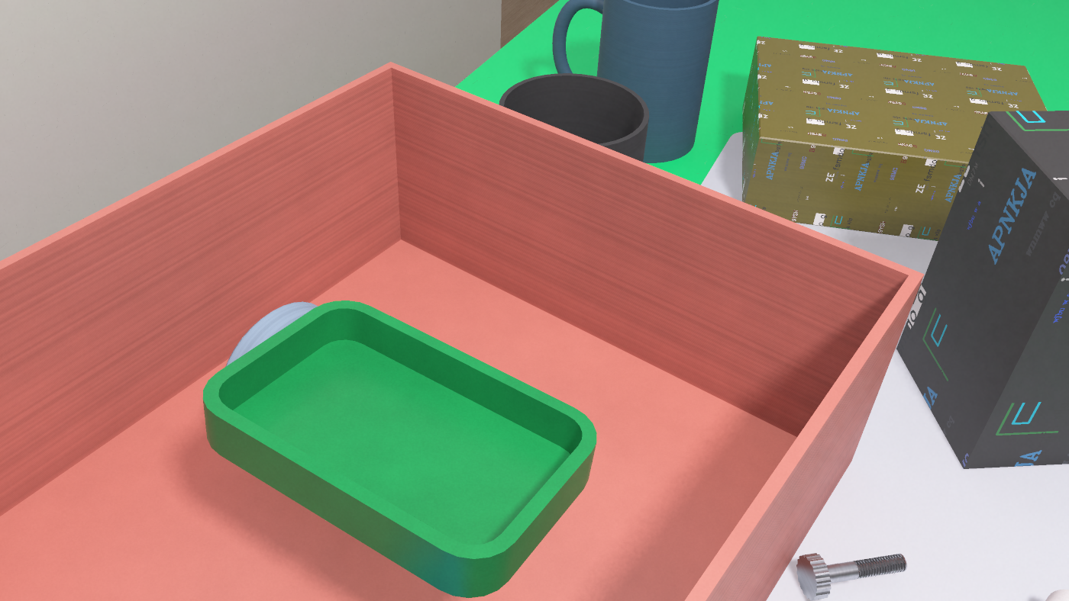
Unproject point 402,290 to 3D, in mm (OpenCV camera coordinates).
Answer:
(-77, -6, 566)

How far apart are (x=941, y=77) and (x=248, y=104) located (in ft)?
1.923

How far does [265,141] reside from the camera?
0.473 m

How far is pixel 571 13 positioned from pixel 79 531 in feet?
1.492

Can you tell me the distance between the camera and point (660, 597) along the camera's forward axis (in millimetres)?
416

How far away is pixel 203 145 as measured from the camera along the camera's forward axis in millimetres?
848

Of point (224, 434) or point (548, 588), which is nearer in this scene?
point (224, 434)

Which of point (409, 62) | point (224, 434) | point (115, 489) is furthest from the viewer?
point (409, 62)

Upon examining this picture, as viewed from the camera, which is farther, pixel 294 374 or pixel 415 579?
pixel 415 579

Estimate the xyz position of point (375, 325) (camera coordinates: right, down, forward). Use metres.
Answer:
(-0.066, 0.010, 0.403)

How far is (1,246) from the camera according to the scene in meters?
0.688

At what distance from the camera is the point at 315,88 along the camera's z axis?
3.196 feet

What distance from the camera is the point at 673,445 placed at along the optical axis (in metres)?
0.483

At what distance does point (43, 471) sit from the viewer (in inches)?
17.46

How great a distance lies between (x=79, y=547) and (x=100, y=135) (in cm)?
41.5

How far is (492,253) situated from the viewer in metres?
0.558

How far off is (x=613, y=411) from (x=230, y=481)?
19.1 cm
